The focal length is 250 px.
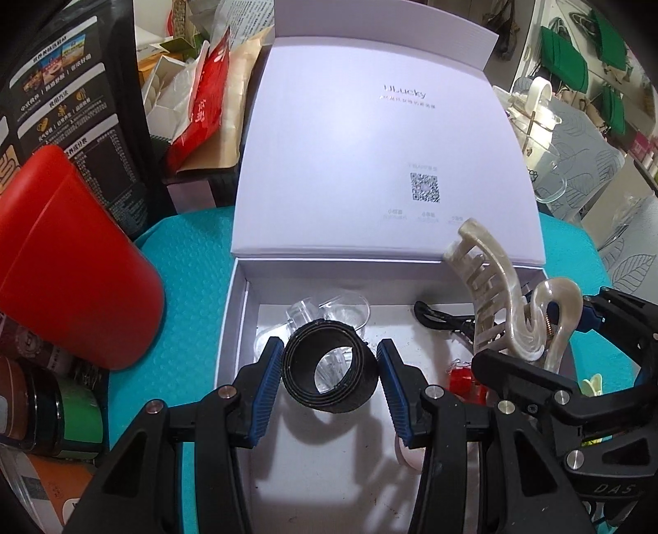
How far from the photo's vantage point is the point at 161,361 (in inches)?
5.88

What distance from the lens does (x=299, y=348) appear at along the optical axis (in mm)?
115

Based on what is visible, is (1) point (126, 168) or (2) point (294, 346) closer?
(2) point (294, 346)

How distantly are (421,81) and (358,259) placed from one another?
6.55 inches

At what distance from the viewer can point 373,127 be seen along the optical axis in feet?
0.464

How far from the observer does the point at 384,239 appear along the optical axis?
0.439 feet

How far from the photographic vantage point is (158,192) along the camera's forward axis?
0.187m

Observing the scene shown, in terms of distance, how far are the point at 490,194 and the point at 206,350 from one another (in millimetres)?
227

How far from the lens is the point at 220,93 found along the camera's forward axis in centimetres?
14.8

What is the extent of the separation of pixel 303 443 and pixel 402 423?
0.087 m

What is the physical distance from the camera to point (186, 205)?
207 mm

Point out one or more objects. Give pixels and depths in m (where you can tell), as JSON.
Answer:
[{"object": "black tape roll", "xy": [329, 366], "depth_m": 0.151}, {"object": "black cord", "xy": [436, 318]}, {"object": "open white box", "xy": [237, 312], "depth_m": 0.128}, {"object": "teal mat", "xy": [193, 255], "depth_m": 0.191}, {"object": "red tin", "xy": [78, 267]}, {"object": "small yellow-green clip", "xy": [592, 386]}]

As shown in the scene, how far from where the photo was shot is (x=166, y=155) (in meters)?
0.167

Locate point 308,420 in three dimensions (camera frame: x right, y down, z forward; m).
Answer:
(-0.012, 0.088, 0.137)

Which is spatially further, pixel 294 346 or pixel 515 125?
pixel 515 125

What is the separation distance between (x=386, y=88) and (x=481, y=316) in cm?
17.1

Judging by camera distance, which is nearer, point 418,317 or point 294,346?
point 294,346

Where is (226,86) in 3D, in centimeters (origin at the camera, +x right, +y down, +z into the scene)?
(-8.4, -16.0, 15.3)
